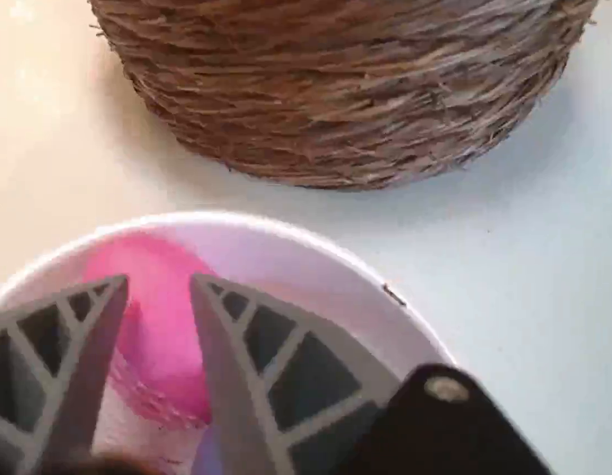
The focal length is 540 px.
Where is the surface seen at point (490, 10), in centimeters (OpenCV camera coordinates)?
(5.1, -5.9, 14.5)

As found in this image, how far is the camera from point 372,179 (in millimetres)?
215

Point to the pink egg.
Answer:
[159,338]

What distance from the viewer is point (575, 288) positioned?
0.21 metres

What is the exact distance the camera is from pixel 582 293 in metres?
0.21

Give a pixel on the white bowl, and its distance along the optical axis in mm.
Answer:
(382, 293), 148 mm

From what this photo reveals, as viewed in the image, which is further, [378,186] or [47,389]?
[378,186]

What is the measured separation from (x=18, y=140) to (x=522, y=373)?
0.739 feet

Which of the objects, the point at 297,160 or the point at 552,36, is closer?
the point at 552,36

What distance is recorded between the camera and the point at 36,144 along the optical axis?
23.1cm

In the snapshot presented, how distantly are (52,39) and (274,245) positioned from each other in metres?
0.21

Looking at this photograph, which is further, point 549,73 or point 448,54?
point 549,73

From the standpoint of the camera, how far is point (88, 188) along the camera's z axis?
0.22 meters

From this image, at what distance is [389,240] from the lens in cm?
21.8

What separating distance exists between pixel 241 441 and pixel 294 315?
2.5 cm

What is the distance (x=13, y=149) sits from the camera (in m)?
0.23

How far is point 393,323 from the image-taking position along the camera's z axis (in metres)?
0.15

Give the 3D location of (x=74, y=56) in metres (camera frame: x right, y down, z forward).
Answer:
(-0.121, -0.096, 0.266)

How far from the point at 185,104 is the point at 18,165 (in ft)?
0.31
